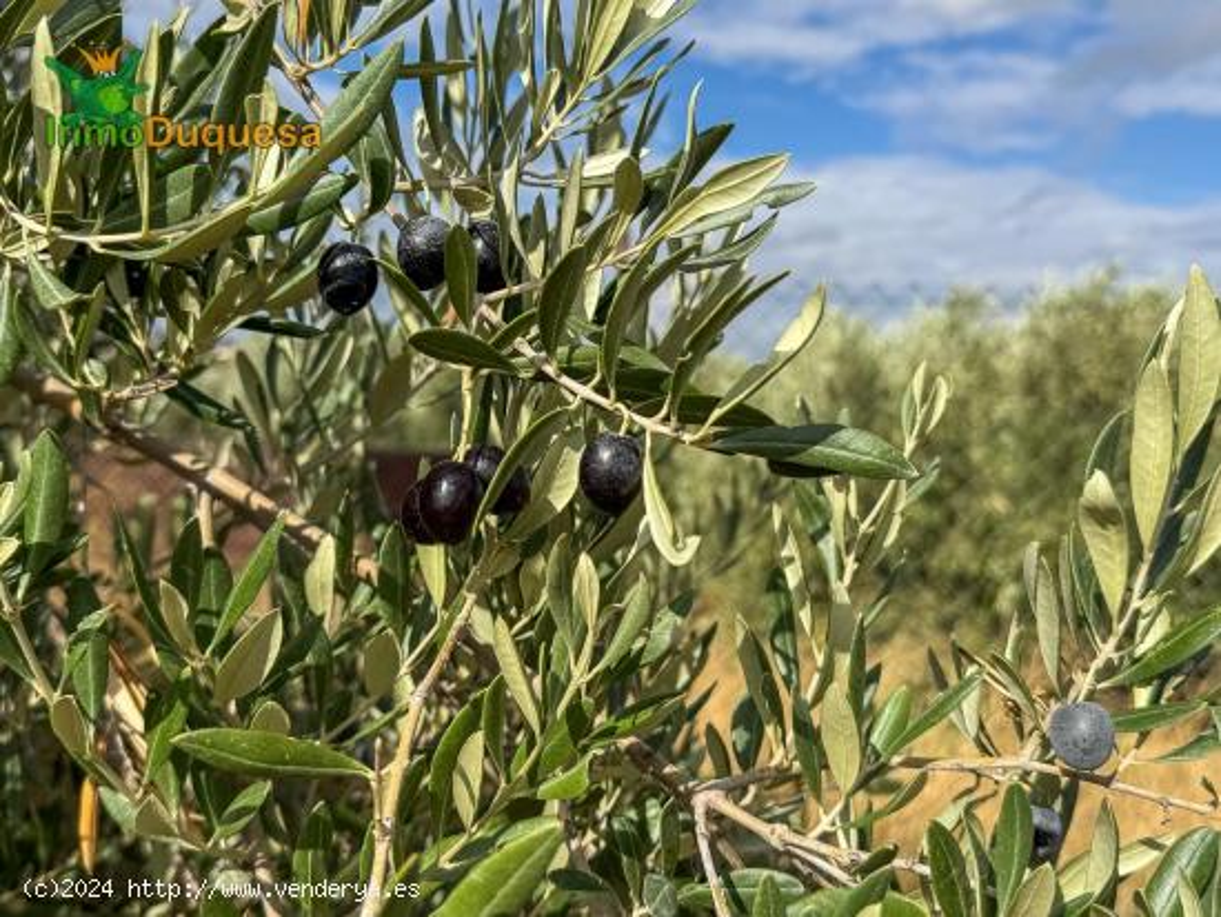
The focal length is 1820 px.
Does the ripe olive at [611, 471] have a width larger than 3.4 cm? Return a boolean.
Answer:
false
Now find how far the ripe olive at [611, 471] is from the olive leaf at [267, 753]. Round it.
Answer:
11 cm
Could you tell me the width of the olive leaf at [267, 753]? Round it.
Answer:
1 cm
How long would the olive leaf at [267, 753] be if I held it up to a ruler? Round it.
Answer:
5 cm
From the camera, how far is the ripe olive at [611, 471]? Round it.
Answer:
43 cm
